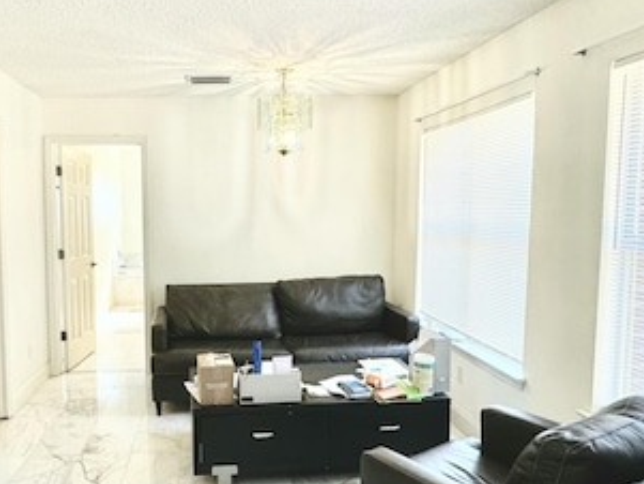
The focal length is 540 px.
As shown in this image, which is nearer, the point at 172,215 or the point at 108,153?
the point at 172,215

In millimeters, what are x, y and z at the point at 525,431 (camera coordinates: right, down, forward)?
(761, 744, 2268)

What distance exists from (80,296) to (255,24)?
330 centimetres

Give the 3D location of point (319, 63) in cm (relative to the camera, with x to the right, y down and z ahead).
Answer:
(-5, -119, 369)

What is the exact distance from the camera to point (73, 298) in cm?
470

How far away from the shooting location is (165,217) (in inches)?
182

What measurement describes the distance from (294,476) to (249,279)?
216cm

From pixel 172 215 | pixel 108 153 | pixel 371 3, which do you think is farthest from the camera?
pixel 108 153

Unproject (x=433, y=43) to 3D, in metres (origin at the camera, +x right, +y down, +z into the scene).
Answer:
(0.62, -1.19, 3.44)

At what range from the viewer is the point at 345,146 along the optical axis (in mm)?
4988

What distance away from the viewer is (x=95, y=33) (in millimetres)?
2838

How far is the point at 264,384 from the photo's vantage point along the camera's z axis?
2705mm

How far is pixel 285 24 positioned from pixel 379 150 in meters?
2.31

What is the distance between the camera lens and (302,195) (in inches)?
193

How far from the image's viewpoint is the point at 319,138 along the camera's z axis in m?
4.91

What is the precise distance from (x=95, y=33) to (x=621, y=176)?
8.70 ft

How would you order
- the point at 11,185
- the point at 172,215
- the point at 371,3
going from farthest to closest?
1. the point at 172,215
2. the point at 11,185
3. the point at 371,3

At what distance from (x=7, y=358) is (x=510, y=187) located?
343 centimetres

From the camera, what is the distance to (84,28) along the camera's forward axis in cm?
276

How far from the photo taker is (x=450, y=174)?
4.10 metres

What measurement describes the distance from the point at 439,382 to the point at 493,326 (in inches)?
28.3

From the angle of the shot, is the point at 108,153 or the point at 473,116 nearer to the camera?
the point at 473,116

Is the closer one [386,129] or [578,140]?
[578,140]
